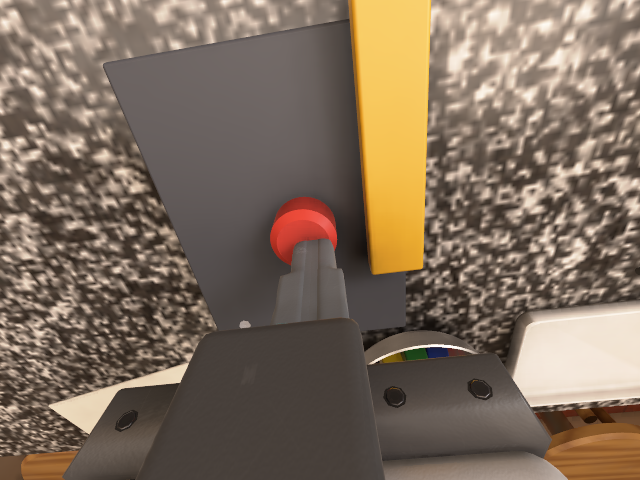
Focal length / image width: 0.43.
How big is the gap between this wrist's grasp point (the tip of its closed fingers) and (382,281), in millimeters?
59

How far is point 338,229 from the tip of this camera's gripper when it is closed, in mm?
28

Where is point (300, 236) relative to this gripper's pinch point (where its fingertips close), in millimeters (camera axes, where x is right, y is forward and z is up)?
(-8, -8, 14)

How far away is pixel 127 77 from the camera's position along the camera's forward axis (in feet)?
0.445

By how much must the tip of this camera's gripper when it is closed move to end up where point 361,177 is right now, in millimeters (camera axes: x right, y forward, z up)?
(25, 1, 46)

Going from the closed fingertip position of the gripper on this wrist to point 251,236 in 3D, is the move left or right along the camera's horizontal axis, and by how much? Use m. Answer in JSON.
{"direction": "left", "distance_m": 0.040}

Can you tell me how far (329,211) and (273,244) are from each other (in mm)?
36

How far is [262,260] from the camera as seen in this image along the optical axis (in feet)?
0.609

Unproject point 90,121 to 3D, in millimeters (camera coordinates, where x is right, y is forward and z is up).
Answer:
(-137, 173, 71)

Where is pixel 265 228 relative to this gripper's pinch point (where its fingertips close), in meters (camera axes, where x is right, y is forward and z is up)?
(-0.031, 0.017, 0.019)

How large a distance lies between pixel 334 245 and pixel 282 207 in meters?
0.036

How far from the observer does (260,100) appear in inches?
5.54

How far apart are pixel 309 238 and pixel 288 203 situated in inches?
0.97

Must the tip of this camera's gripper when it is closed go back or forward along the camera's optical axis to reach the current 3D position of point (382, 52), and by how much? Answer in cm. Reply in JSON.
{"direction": "back", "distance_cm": 4.2}

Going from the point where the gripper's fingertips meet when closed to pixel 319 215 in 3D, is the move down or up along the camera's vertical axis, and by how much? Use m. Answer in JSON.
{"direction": "up", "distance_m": 0.024}

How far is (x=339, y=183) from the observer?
16.1 centimetres

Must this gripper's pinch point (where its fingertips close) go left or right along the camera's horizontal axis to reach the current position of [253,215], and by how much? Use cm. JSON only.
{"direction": "left", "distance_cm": 3.7}

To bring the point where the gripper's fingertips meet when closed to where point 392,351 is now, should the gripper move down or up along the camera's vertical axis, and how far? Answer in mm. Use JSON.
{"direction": "down", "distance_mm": 72}

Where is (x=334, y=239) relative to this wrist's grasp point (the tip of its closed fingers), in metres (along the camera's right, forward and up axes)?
(0.010, -0.004, 0.012)

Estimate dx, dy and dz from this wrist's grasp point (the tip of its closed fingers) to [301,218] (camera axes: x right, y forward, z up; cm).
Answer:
(-0.7, -1.2, 2.3)
